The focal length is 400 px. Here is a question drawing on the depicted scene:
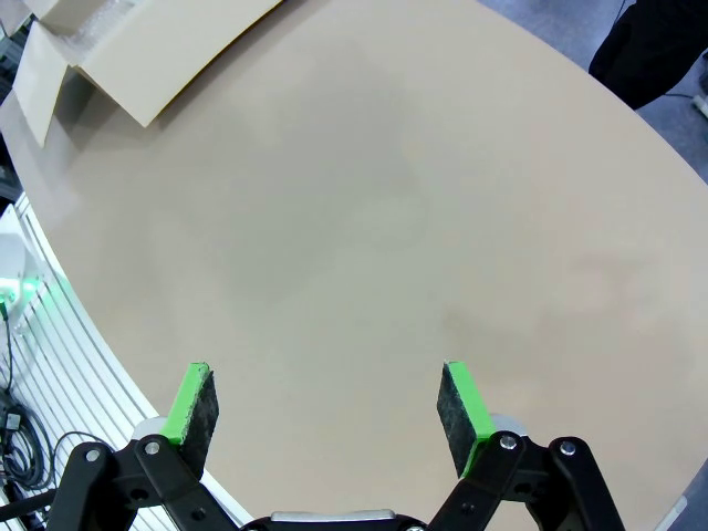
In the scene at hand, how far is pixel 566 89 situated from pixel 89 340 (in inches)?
30.27

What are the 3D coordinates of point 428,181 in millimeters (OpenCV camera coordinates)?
(69, -85, 361)

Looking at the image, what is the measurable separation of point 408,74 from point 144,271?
355 millimetres

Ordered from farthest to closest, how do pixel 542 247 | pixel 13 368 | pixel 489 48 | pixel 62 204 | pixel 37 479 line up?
pixel 13 368, pixel 37 479, pixel 62 204, pixel 489 48, pixel 542 247

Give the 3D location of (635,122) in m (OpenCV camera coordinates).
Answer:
(0.315, -0.170, 0.347)

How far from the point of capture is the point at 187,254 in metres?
0.391

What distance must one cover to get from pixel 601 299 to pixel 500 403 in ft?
0.449

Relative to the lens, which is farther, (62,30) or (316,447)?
(62,30)

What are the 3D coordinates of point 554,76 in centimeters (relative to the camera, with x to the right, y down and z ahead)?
(22.2, -21.8, 36.7)

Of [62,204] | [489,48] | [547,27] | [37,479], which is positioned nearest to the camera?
[489,48]

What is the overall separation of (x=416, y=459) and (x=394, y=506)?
0.168 feet

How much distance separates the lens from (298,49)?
0.405 meters

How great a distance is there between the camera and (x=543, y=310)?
33.3 centimetres

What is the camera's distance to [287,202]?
37.6 cm

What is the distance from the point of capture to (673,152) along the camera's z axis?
334mm

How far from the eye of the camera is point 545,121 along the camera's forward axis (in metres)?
0.360

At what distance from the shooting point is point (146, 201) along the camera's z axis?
0.412 metres

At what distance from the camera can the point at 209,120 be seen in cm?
40.5

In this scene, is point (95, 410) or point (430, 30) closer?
point (430, 30)

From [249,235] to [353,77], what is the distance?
19.7 cm

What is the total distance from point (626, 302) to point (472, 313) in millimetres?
158

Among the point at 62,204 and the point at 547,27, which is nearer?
the point at 62,204

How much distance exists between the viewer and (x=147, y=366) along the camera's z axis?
0.382m
